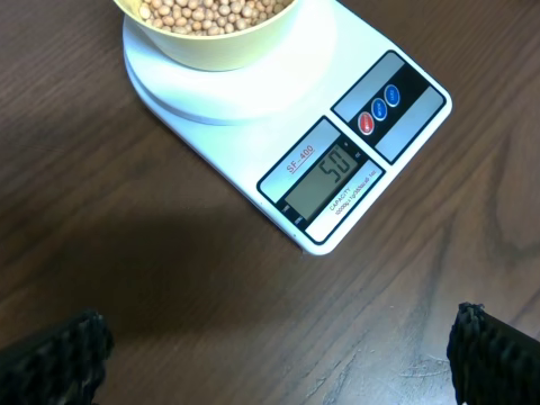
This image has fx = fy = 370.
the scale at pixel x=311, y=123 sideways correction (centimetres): right: 1.9
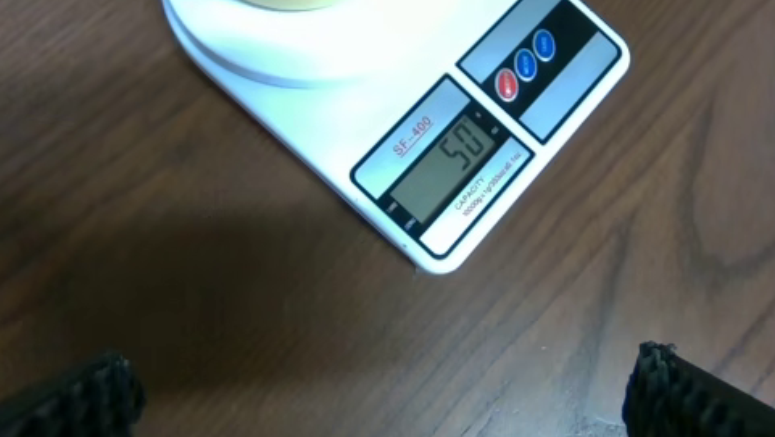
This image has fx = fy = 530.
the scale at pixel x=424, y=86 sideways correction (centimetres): right: 1.7
